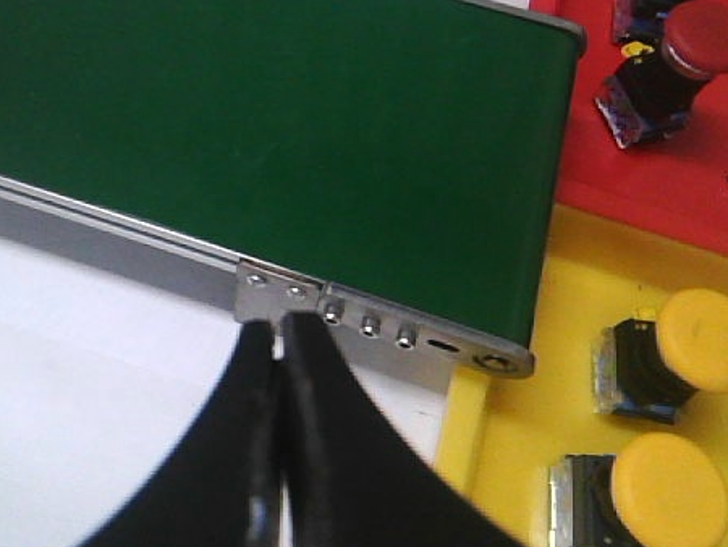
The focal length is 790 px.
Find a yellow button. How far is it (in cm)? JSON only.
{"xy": [670, 492], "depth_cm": 25.9}
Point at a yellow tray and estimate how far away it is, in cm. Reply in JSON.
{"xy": [508, 431], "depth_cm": 34.0}
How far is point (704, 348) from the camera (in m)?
0.285
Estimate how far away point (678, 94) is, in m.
0.370
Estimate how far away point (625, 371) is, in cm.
32.1
